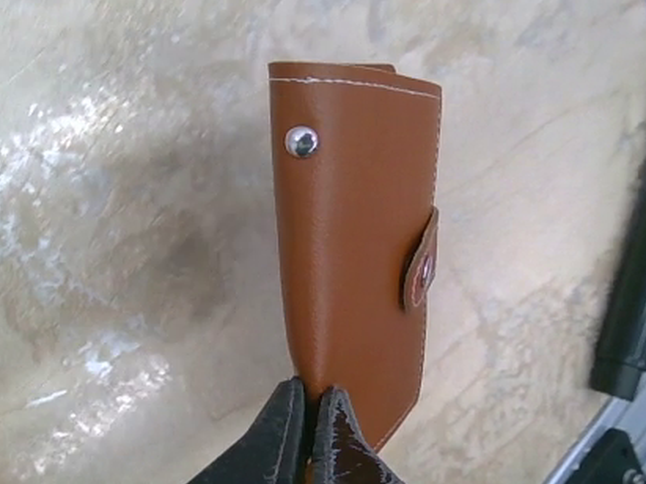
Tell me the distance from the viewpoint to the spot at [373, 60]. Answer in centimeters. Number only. 27.4
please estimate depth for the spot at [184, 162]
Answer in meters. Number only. 0.229
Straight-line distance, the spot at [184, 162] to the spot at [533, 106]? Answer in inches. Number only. 7.8
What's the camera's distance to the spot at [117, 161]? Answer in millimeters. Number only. 216
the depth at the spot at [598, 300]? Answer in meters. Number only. 0.369
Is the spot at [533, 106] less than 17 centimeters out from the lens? No.
